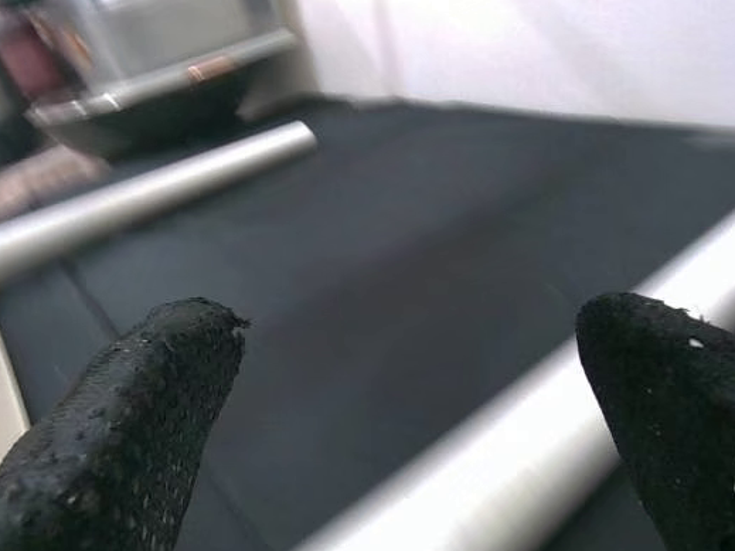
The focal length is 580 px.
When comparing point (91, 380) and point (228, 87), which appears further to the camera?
point (228, 87)

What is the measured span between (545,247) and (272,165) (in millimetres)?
403

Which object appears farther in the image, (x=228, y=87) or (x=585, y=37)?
(x=228, y=87)

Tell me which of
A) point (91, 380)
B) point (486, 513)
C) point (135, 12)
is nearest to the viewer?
point (91, 380)

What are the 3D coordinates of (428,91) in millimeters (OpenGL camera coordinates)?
(89, 269, -845)

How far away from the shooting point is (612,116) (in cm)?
60.9

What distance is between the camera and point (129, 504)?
6.4cm

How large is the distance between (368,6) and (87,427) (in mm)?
911

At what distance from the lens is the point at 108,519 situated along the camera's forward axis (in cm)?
6.0

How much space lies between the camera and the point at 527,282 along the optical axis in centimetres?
38.5

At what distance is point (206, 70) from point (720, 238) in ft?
2.414

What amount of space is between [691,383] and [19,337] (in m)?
0.508

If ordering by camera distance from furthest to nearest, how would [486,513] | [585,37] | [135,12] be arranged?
[135,12]
[585,37]
[486,513]

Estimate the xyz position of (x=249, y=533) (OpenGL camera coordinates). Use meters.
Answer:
(-0.052, -0.114, -0.257)

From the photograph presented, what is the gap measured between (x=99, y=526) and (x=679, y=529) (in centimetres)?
7.1

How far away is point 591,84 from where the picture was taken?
0.612 metres

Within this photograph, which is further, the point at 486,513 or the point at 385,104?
the point at 385,104

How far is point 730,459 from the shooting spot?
0.066 metres

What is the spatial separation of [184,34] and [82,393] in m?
0.886

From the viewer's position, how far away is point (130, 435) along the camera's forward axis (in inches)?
2.51

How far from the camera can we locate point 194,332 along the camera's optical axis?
3.33 inches

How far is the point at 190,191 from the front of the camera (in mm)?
671

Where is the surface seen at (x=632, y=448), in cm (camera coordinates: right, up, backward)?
(3.9, -2.6, -8.7)
